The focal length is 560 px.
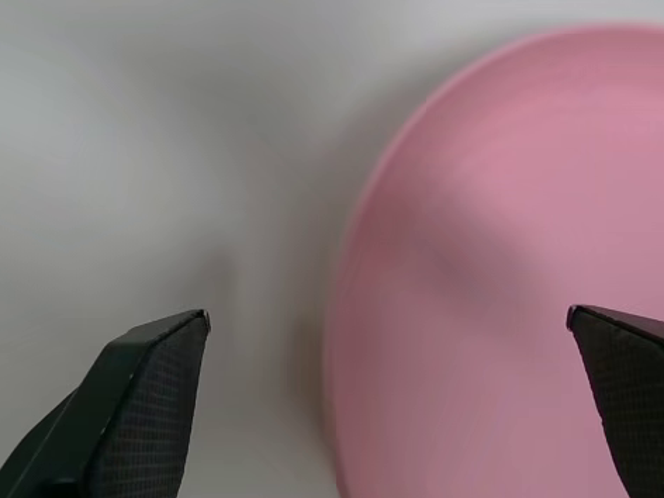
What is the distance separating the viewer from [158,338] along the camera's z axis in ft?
0.262

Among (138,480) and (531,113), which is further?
(531,113)

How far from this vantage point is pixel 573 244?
0.554 feet

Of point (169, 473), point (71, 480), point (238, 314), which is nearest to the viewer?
point (71, 480)

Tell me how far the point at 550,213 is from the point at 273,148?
0.086 m

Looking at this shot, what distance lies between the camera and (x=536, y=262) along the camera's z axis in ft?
0.533

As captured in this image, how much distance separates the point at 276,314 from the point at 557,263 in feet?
0.279

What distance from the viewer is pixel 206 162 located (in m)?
0.158

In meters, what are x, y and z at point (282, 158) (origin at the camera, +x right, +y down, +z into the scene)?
(-0.014, -0.026, 0.161)

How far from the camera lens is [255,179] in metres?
0.158

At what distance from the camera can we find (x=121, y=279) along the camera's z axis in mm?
144

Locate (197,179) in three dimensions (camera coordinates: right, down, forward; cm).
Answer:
(-3.7, -1.9, 15.6)

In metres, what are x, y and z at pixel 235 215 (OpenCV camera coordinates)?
(-0.027, -0.009, 0.154)

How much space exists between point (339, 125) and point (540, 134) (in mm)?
63

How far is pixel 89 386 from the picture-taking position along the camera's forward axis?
0.227 ft

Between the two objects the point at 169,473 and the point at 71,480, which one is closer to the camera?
the point at 71,480

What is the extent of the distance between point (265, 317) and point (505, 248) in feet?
0.235

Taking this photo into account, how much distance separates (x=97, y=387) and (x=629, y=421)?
77 mm

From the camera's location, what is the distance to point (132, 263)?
0.146 m

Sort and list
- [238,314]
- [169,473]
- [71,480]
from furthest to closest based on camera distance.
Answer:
[238,314] → [169,473] → [71,480]

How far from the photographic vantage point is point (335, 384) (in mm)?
131
